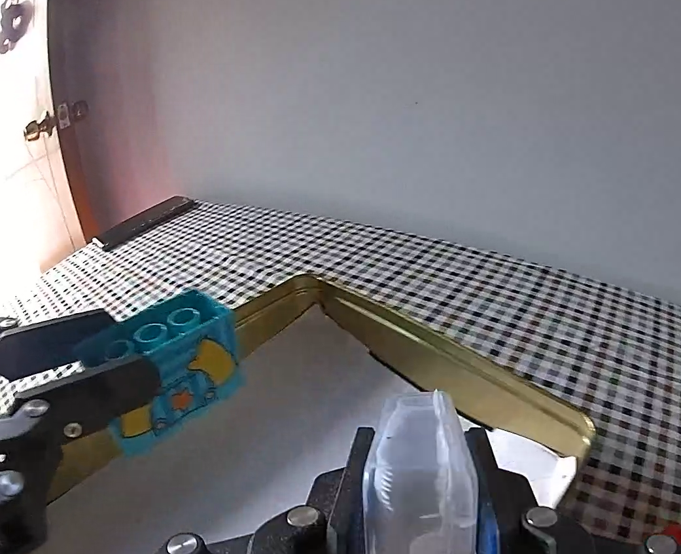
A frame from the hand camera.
The actual distance between the spot at 500,59 and the spot at 112,265 is close to 45 centimeters.
Relative to the camera, the spot at 404,19 sits at a depth of 31 centimeters.
From where the picture was taken, the spot at 606,512 is about 13 centimeters away.
The depth of the spot at 296,136 is 44 centimeters.
Out of the spot at 320,105 and the spot at 192,174, closest to the camera is the spot at 320,105.
Comparing the spot at 500,59 and the spot at 112,265, the smaller distance from the camera belongs to the spot at 500,59.
distance from the spot at 404,19 to the spot at 320,105 is roughly 13 centimeters
Going straight from the spot at 192,174 to the spot at 296,136 covers 23 centimeters.
